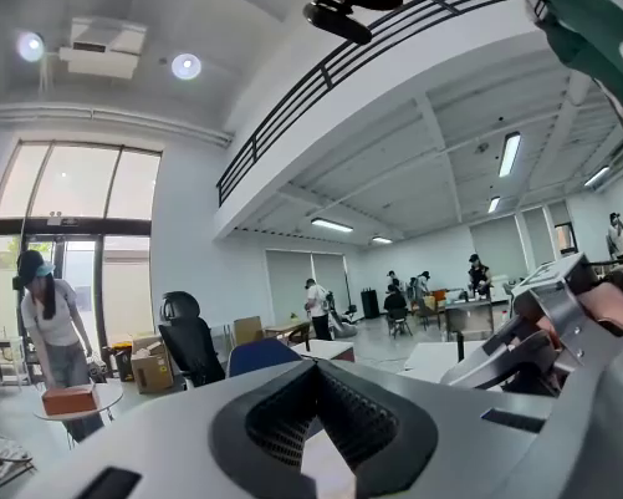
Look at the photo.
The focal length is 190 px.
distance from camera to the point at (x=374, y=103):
1.265 metres.
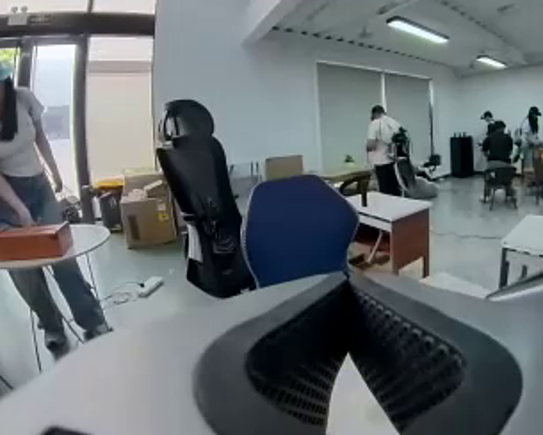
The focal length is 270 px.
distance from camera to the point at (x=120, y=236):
3.065 metres.
